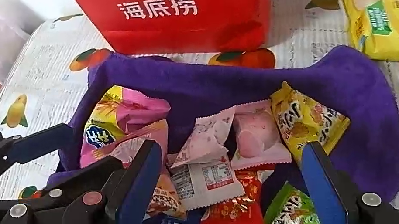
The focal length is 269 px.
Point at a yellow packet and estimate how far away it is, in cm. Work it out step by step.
Pixel: (310, 120)
Edges: (288, 150), (315, 100)
Apparent span = sqrt((315 - 288)^2 + (150 - 100)^2) = 57 px
Physical span ≈ 5.1 cm
Distance = focal length * physical span / apparent span = 269 * 5.1 / 57 = 24.1 cm
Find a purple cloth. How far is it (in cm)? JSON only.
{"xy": [367, 85], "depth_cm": 23.8}
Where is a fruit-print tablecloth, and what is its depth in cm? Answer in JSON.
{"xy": [43, 68], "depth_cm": 39.5}
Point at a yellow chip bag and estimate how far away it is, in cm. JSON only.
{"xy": [397, 24], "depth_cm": 26.5}
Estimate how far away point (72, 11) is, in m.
0.464
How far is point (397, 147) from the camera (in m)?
0.195
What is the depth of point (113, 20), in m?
0.309
